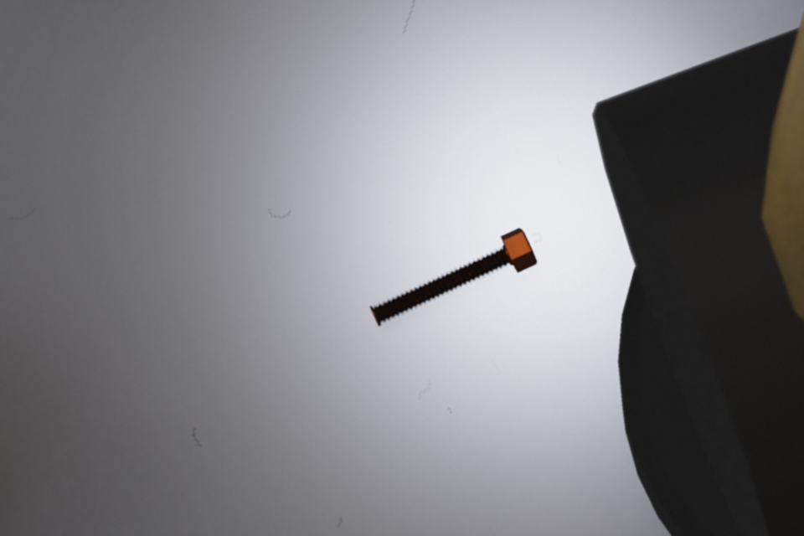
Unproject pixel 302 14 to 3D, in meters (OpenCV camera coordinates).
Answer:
(-0.022, -0.056, 0.501)

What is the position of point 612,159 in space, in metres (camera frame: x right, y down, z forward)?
(0.033, -0.017, 0.357)

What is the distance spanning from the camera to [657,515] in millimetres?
459

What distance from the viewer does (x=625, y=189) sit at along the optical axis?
0.354m

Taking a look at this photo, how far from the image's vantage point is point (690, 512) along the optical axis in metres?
0.431

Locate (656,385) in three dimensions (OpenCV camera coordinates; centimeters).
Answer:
(4.9, 2.3, 43.7)

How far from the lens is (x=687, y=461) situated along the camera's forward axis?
43.3cm

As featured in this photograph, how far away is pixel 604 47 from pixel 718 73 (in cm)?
15.1

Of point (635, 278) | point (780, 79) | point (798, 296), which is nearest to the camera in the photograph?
point (798, 296)

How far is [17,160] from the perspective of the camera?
0.501 meters

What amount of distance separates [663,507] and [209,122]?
136mm

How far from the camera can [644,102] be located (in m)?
0.341

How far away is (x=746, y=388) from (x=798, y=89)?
2.87 inches

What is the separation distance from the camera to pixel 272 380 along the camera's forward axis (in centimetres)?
48.3

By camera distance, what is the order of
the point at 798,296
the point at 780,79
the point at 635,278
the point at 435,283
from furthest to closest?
the point at 435,283 → the point at 635,278 → the point at 780,79 → the point at 798,296

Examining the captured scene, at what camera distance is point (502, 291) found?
0.481m

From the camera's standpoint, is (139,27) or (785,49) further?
(139,27)

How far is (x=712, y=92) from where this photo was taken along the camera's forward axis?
335 mm

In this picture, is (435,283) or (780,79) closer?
(780,79)

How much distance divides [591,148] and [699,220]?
16.9cm

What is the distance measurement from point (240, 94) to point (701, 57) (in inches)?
3.97

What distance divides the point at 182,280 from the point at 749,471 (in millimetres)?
198
